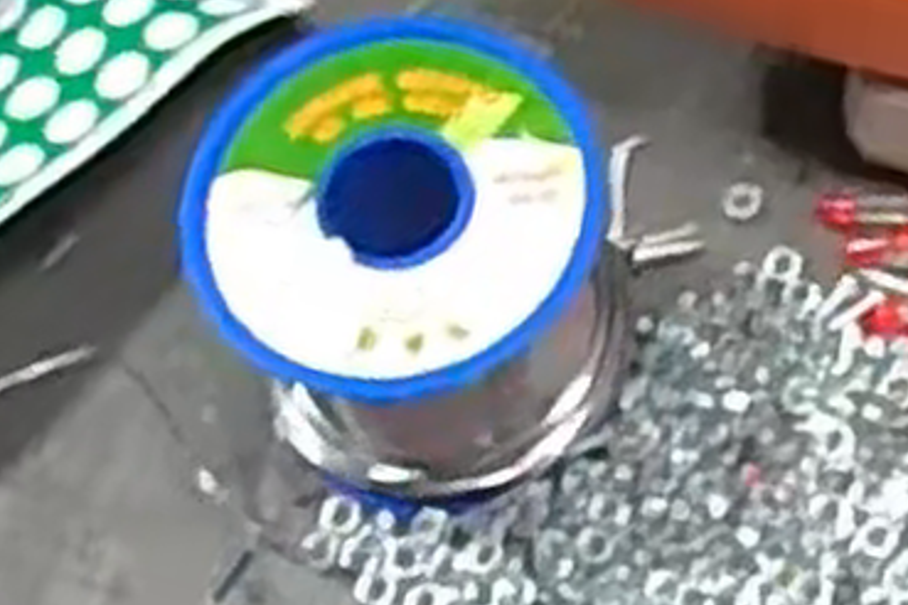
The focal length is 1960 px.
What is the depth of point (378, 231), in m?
0.307
